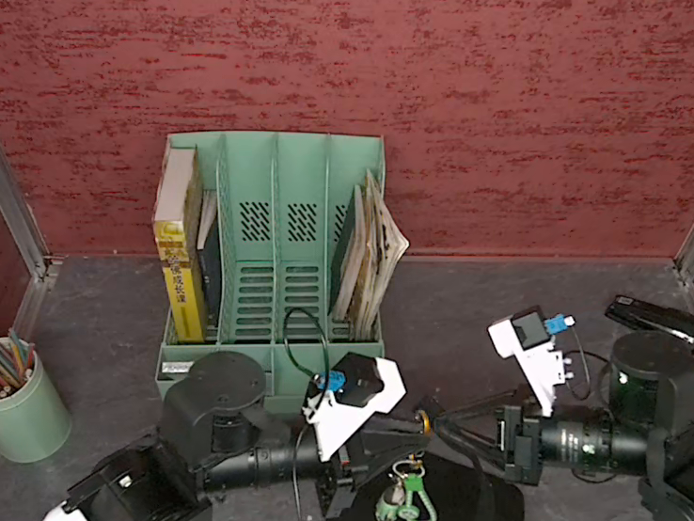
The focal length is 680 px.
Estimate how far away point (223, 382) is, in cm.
48.6
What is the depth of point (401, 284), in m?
1.199
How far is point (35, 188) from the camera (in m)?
1.157
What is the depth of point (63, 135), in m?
1.073
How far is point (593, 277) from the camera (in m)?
1.219
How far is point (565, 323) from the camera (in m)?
0.591
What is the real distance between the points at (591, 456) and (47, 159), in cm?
94.7
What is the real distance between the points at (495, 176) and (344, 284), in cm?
31.0
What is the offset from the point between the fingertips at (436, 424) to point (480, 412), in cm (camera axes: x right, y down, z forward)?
3.4, -1.6, -3.2
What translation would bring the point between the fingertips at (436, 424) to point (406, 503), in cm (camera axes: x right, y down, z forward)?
-2.7, 8.0, 1.7
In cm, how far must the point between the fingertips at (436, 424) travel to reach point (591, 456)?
14.1
